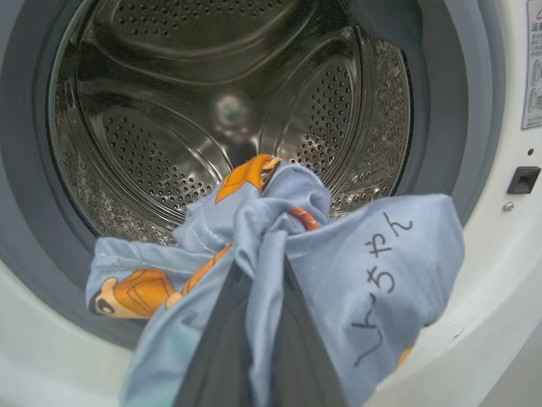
Is the spot at 103,90 at less than 90 centimetres from the camera? Write 1 for yes and 0 for no.
1
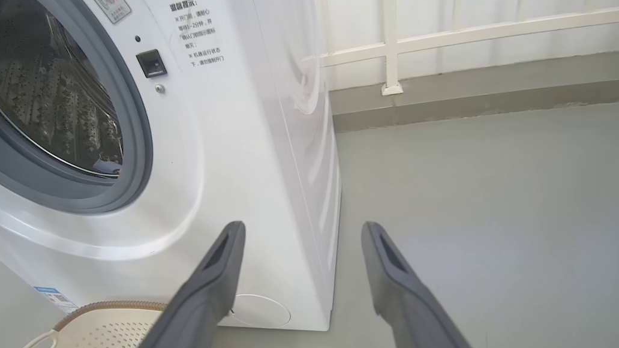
Is the spot at 298,80 at less than 70 centimetres from the camera? Write 1 for yes and 0 for no.
1
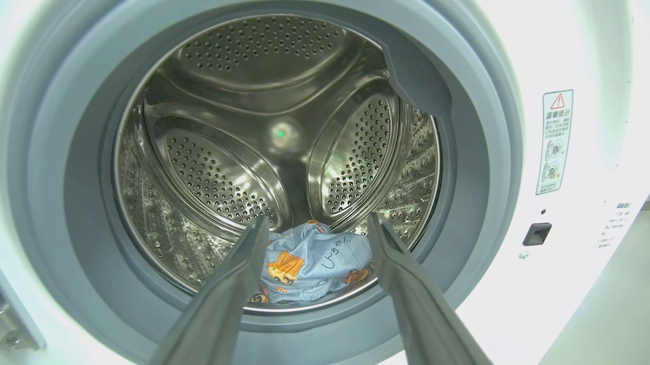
Is the spot at 335,203 at less than 100 centimetres from the camera? Write 1 for yes and 0 for no.
1
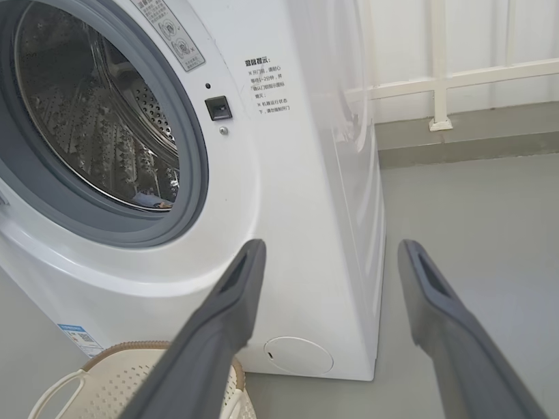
Is the spot at 134,228 at less than 90 centimetres from the camera? Write 1 for yes and 0 for no.
1
